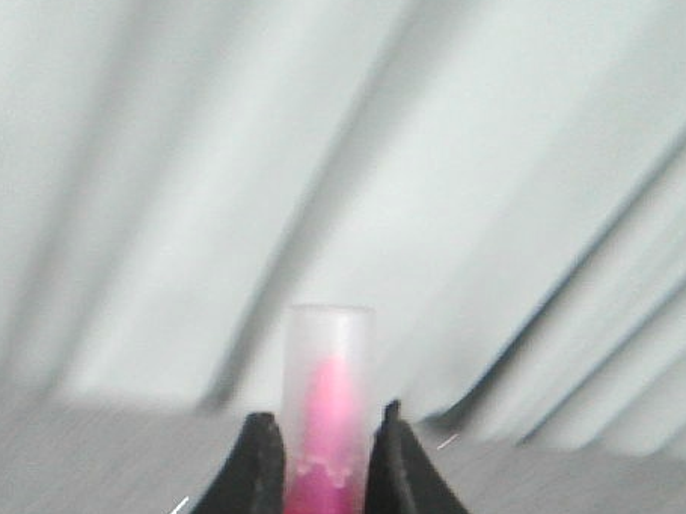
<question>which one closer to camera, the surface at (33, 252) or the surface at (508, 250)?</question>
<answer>the surface at (33, 252)</answer>
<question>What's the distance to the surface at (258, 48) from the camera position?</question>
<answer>32.5 cm</answer>
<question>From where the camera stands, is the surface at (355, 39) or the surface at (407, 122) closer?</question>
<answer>the surface at (355, 39)</answer>
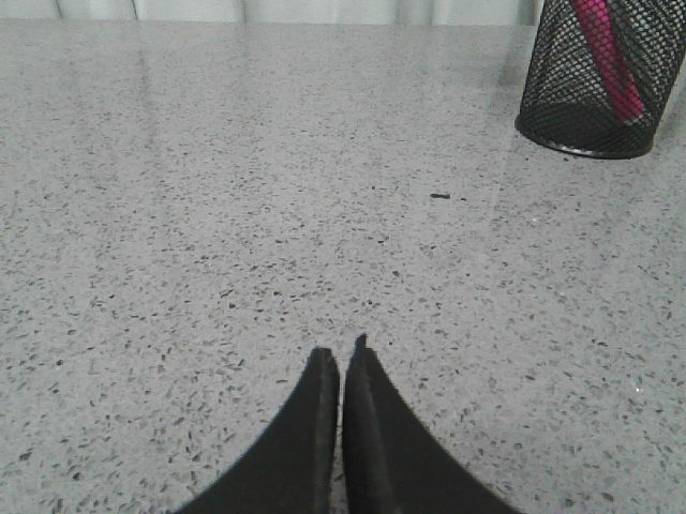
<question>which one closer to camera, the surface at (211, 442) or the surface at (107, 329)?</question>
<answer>the surface at (211, 442)</answer>
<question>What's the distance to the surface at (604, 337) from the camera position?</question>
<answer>18.9 cm</answer>
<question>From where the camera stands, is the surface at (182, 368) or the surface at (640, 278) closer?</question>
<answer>the surface at (182, 368)</answer>
